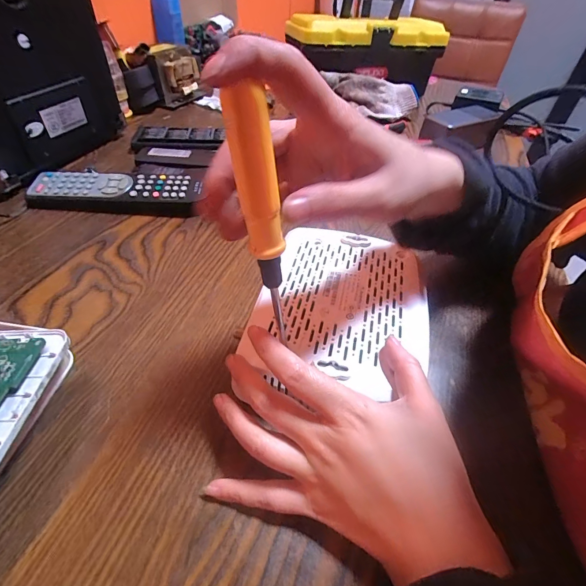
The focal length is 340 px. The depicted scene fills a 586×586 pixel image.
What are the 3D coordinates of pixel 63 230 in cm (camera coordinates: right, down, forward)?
(-23.6, -6.4, 35.1)

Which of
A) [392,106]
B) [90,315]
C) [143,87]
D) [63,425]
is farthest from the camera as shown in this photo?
[392,106]

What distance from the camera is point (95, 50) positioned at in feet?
1.527

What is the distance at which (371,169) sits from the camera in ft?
0.571

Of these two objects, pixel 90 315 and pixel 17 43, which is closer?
pixel 90 315

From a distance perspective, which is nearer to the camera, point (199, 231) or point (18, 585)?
point (18, 585)

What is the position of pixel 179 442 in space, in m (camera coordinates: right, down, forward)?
(-0.071, 0.094, 0.219)

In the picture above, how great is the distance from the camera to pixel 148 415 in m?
0.229

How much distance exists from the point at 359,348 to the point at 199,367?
4.62 inches

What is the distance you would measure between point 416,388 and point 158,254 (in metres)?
0.265

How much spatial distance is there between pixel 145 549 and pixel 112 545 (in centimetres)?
1.7

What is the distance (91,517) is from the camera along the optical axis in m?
0.189

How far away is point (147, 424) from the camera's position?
22.4cm

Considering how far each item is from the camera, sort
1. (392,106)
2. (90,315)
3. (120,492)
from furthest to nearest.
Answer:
(392,106), (90,315), (120,492)

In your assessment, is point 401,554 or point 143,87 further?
point 143,87

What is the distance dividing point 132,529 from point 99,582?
23 mm

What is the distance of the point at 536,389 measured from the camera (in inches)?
9.14

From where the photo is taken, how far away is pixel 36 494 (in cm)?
19.4

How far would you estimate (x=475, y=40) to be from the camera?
120.6 cm

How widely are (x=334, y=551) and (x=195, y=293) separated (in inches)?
8.38

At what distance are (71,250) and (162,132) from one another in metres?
0.255

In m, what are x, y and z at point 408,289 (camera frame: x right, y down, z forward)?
(0.092, -0.003, 0.275)

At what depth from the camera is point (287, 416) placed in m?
0.186
